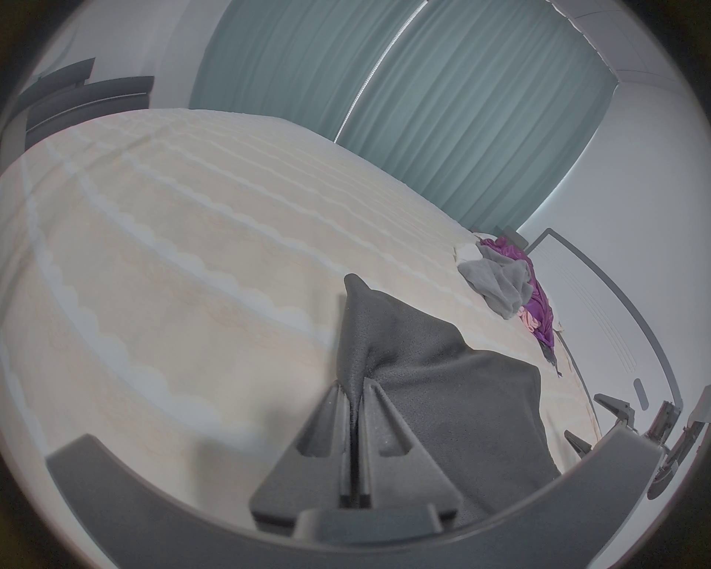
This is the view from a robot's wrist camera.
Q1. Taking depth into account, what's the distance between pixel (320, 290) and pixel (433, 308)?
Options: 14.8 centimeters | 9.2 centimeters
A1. 14.8 centimeters

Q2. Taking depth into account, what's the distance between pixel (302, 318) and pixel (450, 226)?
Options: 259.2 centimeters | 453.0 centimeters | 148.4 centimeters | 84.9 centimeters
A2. 84.9 centimeters

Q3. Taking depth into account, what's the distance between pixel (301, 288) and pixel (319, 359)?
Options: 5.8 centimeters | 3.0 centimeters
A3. 5.8 centimeters

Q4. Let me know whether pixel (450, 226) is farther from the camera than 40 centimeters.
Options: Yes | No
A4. Yes

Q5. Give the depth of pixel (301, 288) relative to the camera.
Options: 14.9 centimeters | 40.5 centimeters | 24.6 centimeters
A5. 14.9 centimeters

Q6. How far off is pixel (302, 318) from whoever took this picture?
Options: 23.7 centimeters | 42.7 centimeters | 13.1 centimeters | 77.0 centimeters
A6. 13.1 centimeters

